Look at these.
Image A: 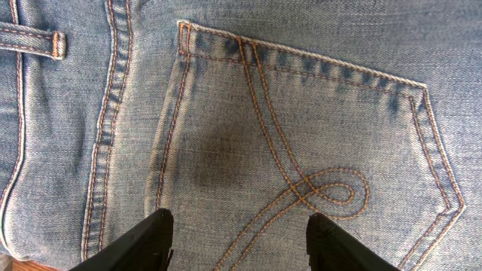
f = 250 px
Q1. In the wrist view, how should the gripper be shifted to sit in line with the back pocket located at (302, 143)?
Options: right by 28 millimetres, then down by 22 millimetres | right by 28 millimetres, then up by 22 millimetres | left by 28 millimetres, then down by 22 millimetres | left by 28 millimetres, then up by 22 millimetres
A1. right by 28 millimetres, then up by 22 millimetres

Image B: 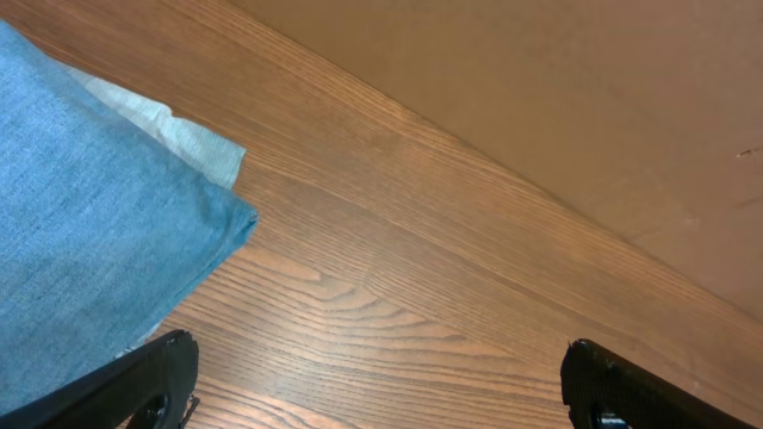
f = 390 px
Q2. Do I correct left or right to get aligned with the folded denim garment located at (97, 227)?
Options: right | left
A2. left

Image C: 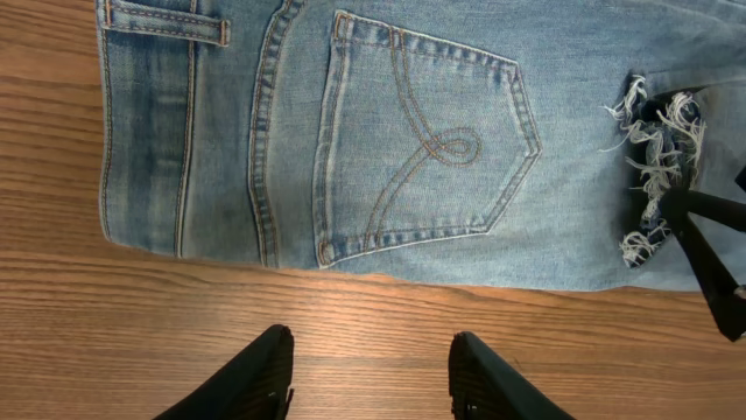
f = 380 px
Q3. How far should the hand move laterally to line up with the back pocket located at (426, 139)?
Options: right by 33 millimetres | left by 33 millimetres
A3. right by 33 millimetres

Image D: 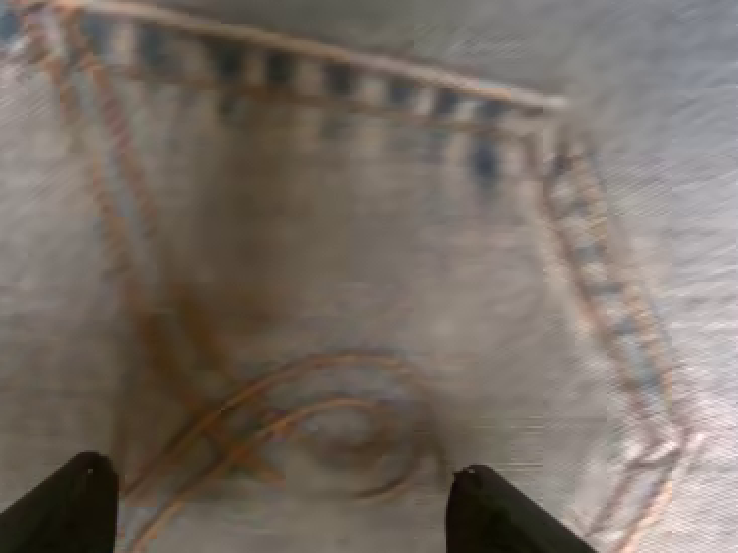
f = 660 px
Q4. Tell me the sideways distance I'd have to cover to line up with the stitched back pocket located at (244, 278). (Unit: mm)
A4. Left by 6 millimetres

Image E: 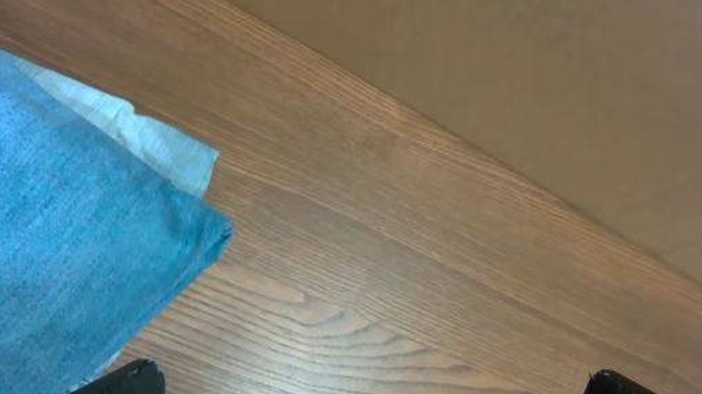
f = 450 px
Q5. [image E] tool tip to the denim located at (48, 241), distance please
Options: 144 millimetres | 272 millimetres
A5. 272 millimetres

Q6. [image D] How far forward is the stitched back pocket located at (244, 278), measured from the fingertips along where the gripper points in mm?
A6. 19 millimetres

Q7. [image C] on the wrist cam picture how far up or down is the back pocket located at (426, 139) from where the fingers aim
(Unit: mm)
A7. Up by 8 millimetres

